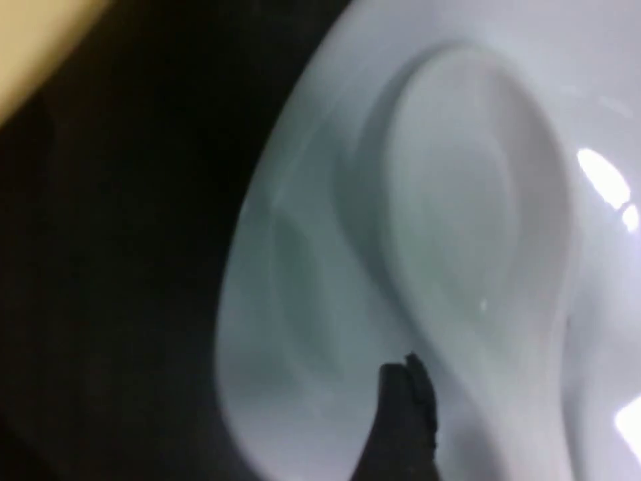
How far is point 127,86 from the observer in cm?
14.0

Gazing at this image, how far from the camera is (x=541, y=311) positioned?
0.153m

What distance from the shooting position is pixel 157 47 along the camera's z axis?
0.138 metres

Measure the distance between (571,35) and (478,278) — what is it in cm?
6.0

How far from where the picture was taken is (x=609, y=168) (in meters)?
0.145

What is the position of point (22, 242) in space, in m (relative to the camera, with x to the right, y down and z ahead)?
(-0.073, 0.000, 0.151)

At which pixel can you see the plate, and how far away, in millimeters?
(301, 266), 148 millimeters

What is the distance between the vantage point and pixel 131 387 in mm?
159

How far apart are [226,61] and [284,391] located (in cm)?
8.3

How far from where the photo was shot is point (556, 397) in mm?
159

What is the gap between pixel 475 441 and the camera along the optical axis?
157mm

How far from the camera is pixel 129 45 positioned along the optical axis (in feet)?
0.453

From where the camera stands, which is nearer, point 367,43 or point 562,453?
point 367,43

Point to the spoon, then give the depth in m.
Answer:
(475, 201), 0.145 m

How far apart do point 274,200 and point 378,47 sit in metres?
0.042

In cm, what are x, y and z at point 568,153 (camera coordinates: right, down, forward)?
(5.8, -2.0, 14.3)

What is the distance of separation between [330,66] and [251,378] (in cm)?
8.0
